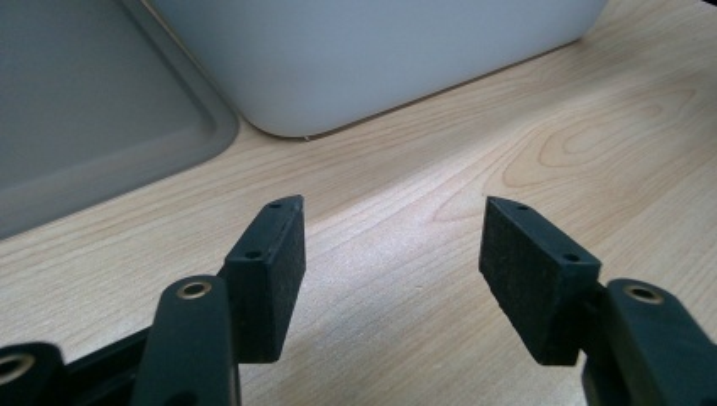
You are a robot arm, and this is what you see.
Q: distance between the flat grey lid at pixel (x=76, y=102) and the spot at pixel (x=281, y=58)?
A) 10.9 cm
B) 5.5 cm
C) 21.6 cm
A) 10.9 cm

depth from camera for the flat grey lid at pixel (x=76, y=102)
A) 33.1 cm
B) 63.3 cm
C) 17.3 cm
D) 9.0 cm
C) 17.3 cm

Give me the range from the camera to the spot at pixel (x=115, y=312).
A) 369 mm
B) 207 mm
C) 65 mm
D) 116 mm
D) 116 mm

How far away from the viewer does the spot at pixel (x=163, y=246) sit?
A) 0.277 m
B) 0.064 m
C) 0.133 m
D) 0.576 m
C) 0.133 m

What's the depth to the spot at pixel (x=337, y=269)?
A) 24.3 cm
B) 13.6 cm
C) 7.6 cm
B) 13.6 cm

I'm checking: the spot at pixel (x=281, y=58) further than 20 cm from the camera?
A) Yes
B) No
B) No

